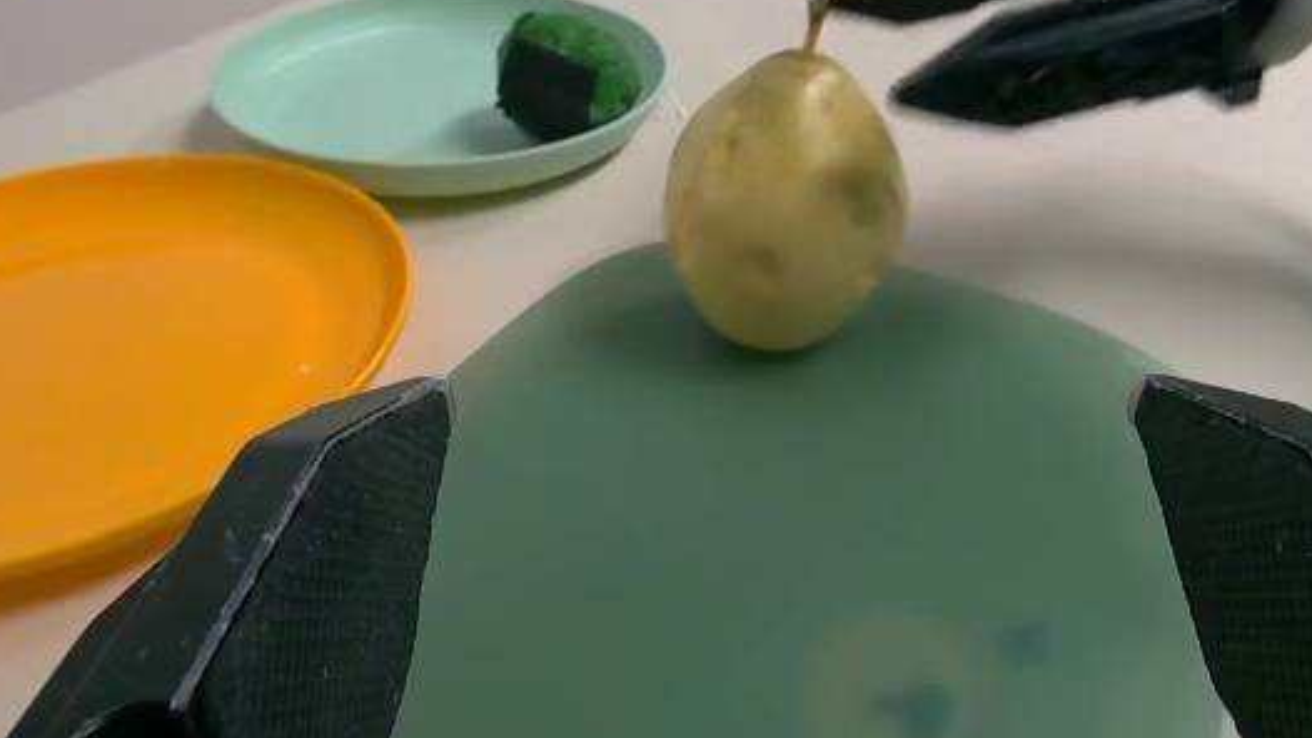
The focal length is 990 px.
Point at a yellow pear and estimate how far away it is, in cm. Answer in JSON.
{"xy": [784, 190], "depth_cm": 25.7}
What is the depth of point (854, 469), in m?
0.259
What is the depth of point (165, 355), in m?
0.302
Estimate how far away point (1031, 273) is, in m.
0.339
